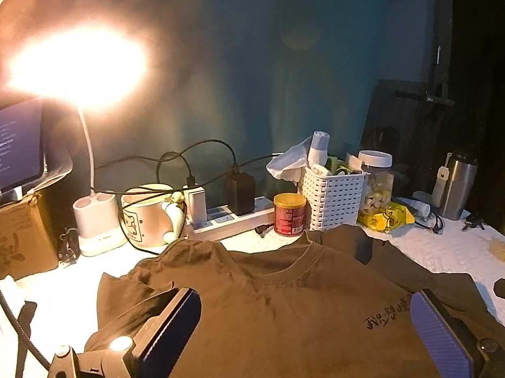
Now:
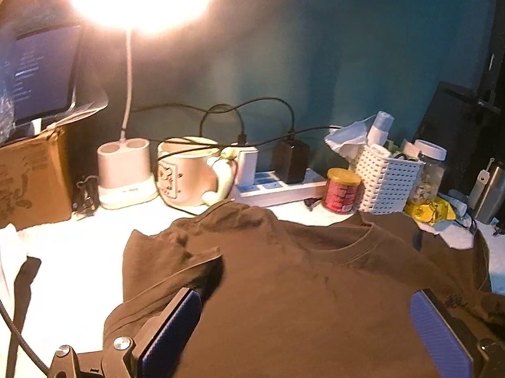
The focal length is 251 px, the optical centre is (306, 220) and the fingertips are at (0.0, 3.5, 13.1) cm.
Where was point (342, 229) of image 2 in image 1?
[283, 251]
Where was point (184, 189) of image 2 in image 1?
[147, 232]
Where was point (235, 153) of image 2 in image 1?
[183, 196]
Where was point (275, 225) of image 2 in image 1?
[223, 256]
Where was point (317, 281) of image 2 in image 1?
[261, 302]
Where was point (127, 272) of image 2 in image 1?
[100, 308]
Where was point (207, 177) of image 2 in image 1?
[165, 220]
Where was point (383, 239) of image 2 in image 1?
[321, 255]
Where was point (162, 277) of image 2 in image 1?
[126, 309]
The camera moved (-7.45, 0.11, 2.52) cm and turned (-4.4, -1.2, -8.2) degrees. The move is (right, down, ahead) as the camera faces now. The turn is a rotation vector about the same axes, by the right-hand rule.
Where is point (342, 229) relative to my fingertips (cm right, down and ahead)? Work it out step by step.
Same point in image 1: (283, 251)
Lens distortion: small
Corrected for the turn = (283, 251) rotated by (4.4, 1.2, 8.2) degrees = (286, 228)
Parallax in x = 286 − 342 = -56 px
Pixels from centre = 286 − 306 = -20 px
Depth = (focal length × move right − pixels from centre × move ahead) ÷ parallax = (251 × (-7.45) − (-20) × 2.52) ÷ (-56) = (-1869.95 − (-50.4)) ÷ (-56) = -1819.55 ÷ (-56) = 32.5 cm
Right of the camera = (x − centre x) × depth ÷ focal length = (342 − 306) × 32.5 ÷ 251 = 4.7 cm
Down from the camera = (y − centre y) × depth ÷ focal length = (229 − 220) × 32.5 ÷ 251 = 1.2 cm
From the fingertips = (right, down, depth) − fingertips = (4.7, 1.2, 32.5) − (0.0, 3.5, 13.1) = (4.7, -2.3, 19.4) cm
Would the fingertips close on that exact spot? no
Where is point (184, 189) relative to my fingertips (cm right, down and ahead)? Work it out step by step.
Same point in image 1: (147, 232)
Lens distortion: too large to triangulate
Depth by eye ≈ 32.2 cm
Right of the camera ≈ -17.1 cm
Down from the camera ≈ -4.5 cm
From the fingertips = (right, down, depth) − fingertips = (-17.1, -4.5, 32.2) − (0.0, 3.5, 13.1) = (-17.1, -8.0, 19.1) cm
Would the fingertips close on that exact spot? no
